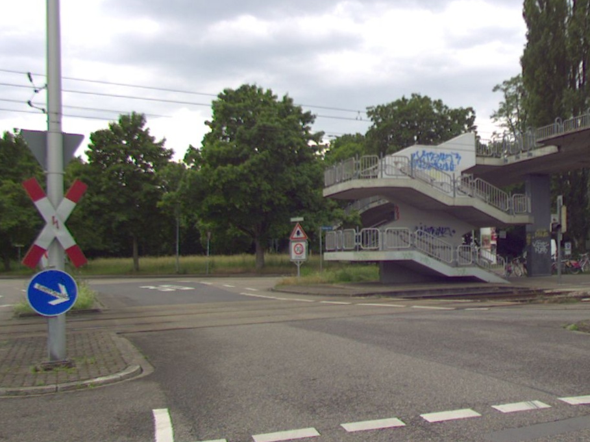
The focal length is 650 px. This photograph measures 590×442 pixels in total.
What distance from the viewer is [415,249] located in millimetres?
27451

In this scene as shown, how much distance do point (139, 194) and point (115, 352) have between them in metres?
42.1

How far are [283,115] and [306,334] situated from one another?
127 ft

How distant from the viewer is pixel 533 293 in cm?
2327

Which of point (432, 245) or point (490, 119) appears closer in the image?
point (432, 245)

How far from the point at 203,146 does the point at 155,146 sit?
6.99 metres

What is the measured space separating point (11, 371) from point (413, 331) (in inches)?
250

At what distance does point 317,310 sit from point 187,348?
8.00 meters

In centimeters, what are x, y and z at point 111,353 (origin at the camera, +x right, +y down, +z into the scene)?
(-269, 195, 1040)

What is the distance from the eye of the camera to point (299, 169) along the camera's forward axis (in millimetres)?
47301

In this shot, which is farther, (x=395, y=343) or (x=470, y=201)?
(x=470, y=201)

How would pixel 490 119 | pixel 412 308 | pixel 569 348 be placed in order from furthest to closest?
pixel 490 119
pixel 412 308
pixel 569 348

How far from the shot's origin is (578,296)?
21.9m

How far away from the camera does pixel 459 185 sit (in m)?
29.5

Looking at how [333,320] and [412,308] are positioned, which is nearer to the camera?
[333,320]

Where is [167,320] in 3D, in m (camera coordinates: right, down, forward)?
(-3.16, 2.48, 17.37)

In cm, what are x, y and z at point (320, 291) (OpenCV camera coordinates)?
(108, 280, 2642)

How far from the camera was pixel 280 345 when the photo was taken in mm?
10687

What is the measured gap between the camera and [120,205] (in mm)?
51049

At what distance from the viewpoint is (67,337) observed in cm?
1317

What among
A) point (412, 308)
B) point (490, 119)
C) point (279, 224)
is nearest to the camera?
point (412, 308)

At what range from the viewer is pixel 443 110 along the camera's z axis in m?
59.3

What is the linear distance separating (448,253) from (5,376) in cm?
2291
